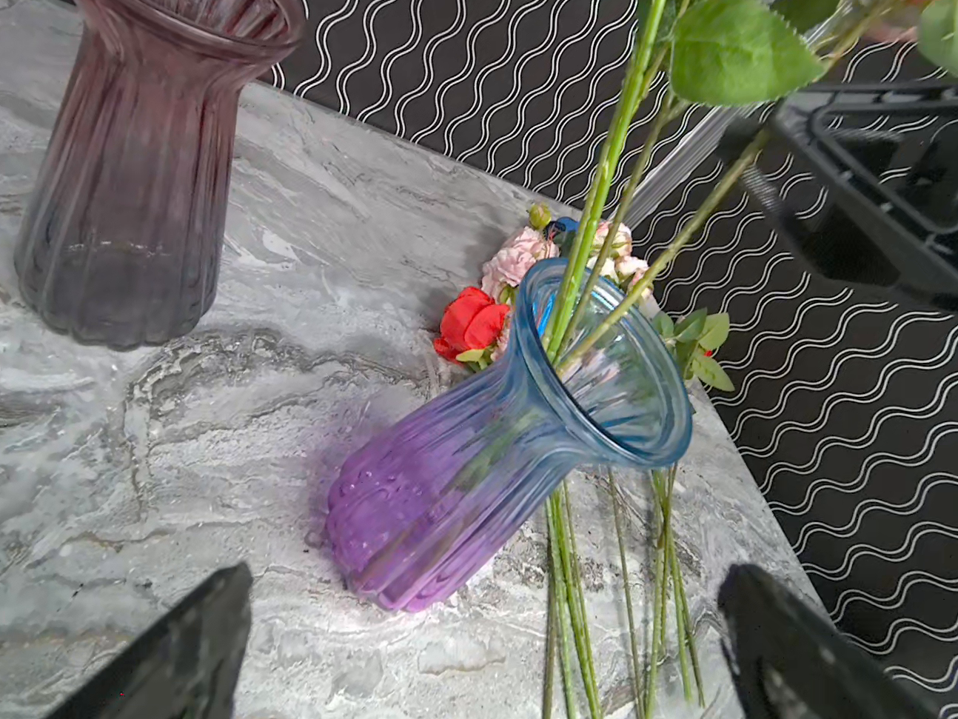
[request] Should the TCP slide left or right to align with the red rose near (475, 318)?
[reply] Left.
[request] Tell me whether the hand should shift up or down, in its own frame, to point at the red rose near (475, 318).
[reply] Down.
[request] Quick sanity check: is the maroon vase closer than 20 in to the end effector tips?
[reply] Yep.
